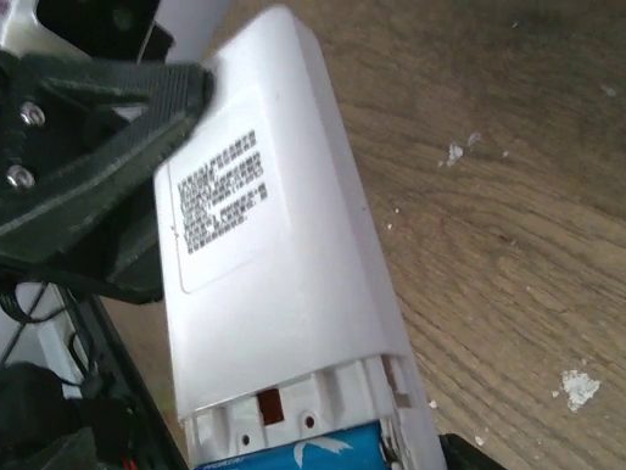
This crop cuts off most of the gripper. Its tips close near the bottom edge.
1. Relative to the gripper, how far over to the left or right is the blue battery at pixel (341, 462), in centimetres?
1.0cm to the right
